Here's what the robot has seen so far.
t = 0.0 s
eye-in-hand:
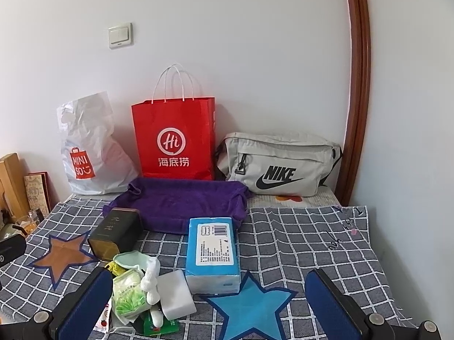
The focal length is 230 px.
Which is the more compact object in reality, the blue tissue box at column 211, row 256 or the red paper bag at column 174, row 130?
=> the blue tissue box
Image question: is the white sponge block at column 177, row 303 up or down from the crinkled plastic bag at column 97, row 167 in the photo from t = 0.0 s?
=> down
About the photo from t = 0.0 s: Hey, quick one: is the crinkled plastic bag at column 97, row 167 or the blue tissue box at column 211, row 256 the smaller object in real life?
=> the blue tissue box
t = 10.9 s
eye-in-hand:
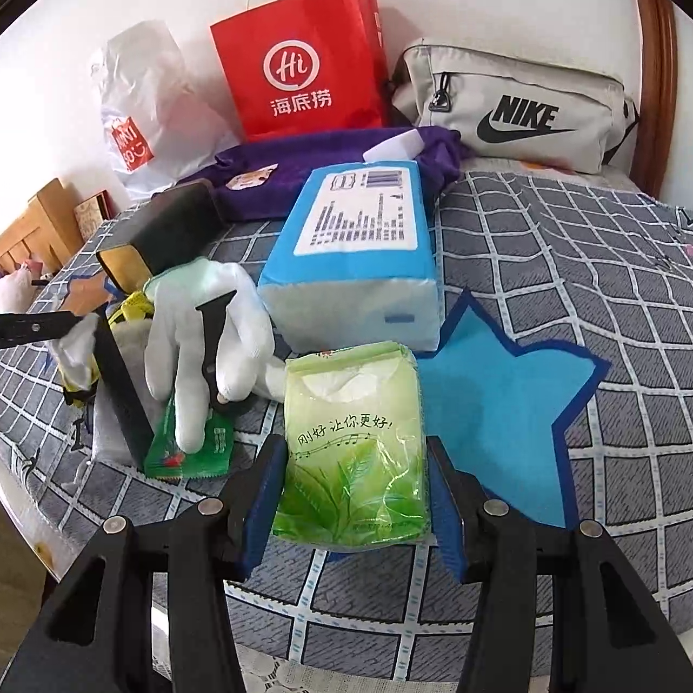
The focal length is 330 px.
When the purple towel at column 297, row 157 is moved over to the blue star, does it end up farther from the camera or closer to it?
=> closer
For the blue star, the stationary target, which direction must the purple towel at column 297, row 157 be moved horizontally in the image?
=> right
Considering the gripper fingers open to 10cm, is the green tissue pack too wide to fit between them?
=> no
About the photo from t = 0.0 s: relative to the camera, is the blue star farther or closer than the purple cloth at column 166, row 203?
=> closer
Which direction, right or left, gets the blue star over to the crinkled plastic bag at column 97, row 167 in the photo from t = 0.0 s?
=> left
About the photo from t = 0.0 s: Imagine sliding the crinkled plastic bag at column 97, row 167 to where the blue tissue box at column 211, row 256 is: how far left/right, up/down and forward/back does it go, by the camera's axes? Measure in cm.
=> 33.2cm right; 19.8cm down; 22.0cm back
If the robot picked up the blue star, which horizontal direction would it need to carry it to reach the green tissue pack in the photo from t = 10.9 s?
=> left
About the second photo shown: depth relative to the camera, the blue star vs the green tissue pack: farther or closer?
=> farther
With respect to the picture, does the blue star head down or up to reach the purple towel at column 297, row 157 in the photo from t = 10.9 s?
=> up
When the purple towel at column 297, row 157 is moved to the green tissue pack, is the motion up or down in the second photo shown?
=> down
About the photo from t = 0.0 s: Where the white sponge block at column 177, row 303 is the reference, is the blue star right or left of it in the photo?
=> right
